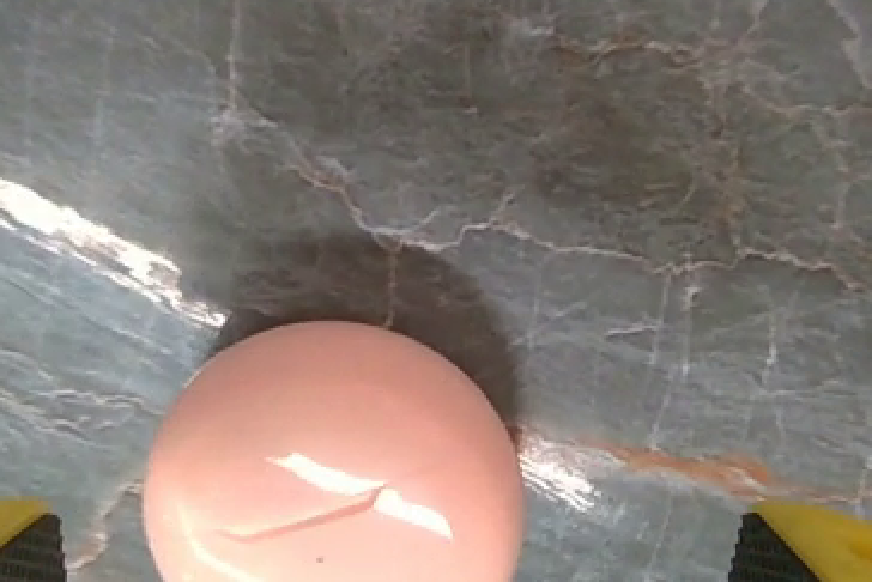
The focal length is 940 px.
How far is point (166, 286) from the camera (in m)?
0.128
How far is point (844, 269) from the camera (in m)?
0.118
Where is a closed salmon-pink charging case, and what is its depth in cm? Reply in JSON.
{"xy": [336, 499], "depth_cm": 11.2}
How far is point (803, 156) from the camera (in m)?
0.114
